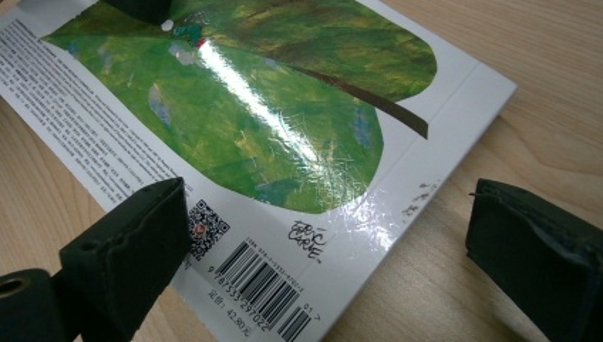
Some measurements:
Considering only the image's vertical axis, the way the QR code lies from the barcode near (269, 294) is up.
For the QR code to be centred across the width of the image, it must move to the right.
